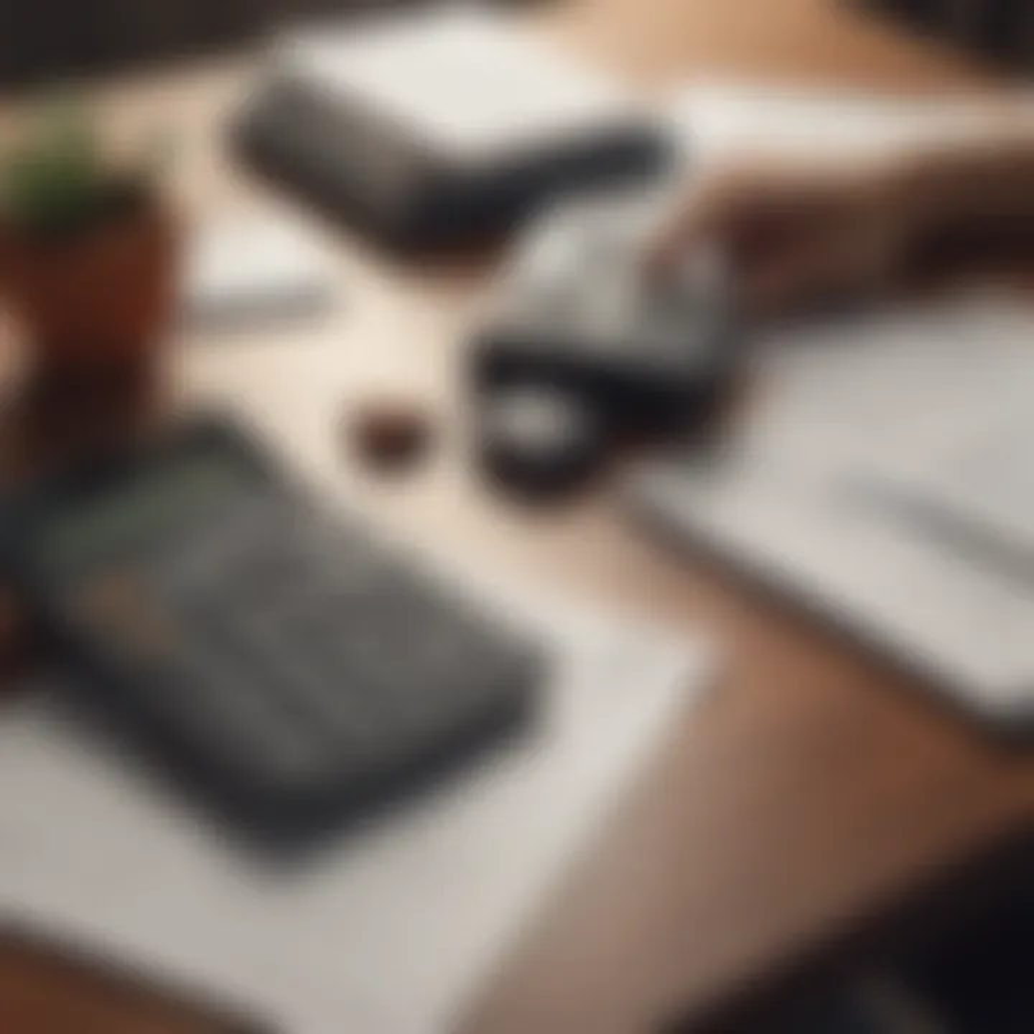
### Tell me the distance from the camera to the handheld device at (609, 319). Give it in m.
1.26 metres

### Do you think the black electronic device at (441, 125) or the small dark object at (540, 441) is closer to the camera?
the small dark object

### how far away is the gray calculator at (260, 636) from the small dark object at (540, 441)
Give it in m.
0.18 metres

